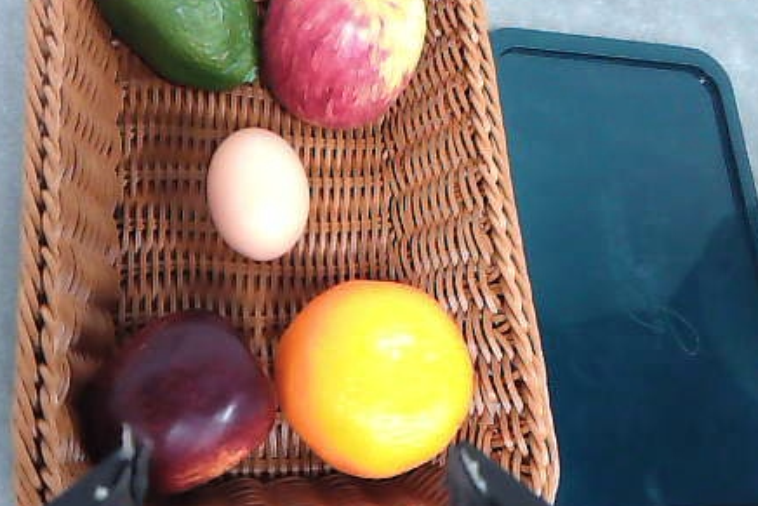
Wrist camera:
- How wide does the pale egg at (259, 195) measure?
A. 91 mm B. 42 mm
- B.
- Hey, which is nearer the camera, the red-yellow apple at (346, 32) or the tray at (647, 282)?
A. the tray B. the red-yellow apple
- B.
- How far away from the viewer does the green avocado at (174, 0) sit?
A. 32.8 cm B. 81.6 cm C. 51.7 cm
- A.
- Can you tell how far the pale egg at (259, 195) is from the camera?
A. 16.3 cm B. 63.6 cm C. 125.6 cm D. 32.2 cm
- D.
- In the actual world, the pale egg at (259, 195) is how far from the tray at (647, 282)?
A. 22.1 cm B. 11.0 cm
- A.
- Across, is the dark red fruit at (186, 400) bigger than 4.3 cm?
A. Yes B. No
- A.
